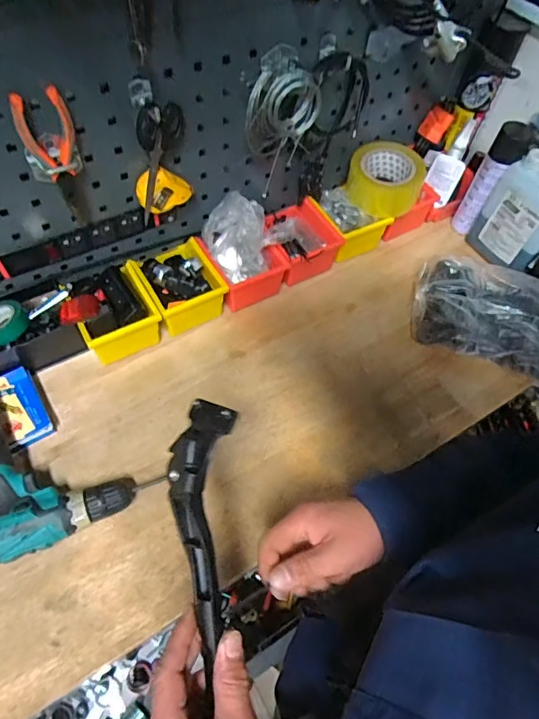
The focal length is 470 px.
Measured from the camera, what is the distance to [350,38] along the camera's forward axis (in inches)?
24.87

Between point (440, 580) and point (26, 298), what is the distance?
2.012 ft

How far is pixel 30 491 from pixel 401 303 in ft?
1.95

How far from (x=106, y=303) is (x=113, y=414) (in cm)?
15.3

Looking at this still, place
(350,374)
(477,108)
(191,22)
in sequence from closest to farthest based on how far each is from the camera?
1. (191,22)
2. (350,374)
3. (477,108)

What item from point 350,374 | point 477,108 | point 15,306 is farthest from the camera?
point 477,108

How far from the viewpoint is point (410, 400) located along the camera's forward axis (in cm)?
67.6

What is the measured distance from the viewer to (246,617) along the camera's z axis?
25.16 inches

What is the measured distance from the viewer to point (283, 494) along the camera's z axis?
1.972 ft

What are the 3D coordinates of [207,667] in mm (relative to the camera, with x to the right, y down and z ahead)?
(-50, 248, 374)

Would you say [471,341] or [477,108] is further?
[477,108]

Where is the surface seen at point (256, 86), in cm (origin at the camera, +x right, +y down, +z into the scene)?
(-1.6, -33.5, 57.1)

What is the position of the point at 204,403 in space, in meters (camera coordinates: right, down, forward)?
(-0.055, 0.037, 0.391)

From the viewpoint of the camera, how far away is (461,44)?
60.6 centimetres

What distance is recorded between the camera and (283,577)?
0.41 metres

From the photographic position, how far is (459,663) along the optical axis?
0.802ft

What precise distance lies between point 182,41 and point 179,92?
0.06 meters

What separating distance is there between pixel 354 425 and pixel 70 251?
1.507 feet

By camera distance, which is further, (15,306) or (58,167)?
(15,306)

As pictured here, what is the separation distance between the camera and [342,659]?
40.3 cm

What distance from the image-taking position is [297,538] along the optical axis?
441 mm

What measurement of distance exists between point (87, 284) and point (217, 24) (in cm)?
38.0

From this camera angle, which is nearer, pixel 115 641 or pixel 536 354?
pixel 115 641
